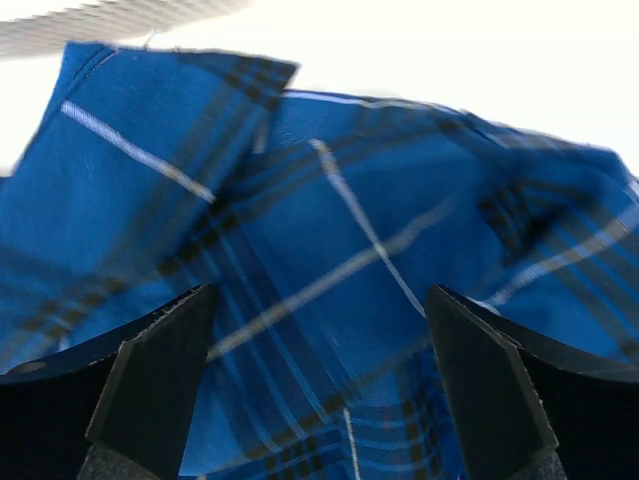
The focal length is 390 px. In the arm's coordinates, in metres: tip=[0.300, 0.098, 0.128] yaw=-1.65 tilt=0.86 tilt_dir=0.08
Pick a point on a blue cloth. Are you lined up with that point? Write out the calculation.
Blue cloth: pixel (329, 220)
Spot straight below the gripper: (324, 291)
Gap right in the image ≈ 0.003 m
Gap up in the image ≈ 0.029 m
Image right, in the arm's axes = (cos(yaw), sin(yaw)) = (cos(-1.65), sin(-1.65)) = (-0.079, -0.997)
Image up, in the arm's axes = (-sin(yaw), cos(yaw)) = (0.997, -0.079)
Move = gap right × image right + gap up × image up = 0.003 × (-0.079, -0.997) + 0.029 × (0.997, -0.079) = (0.029, -0.005) m
Goal = tip + move = (0.300, 0.098) + (0.029, -0.005) = (0.329, 0.093) m
Length of the move = √(0.029² + (-0.005)²) = 0.029 m
Lined up (within 0.02 m)? 0.029 ≥ 0.02, so no
